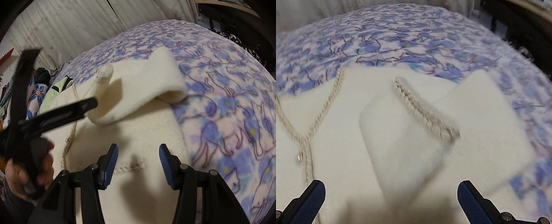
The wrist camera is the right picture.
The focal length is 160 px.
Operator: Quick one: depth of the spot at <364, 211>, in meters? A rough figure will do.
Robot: 0.13 m
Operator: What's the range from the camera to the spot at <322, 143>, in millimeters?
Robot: 178 mm
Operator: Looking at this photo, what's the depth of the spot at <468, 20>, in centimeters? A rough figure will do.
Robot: 60 cm
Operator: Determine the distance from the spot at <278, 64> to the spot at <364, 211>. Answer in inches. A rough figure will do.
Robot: 21 in
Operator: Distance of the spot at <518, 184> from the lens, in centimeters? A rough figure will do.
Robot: 16 cm
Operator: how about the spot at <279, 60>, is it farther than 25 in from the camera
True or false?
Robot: False
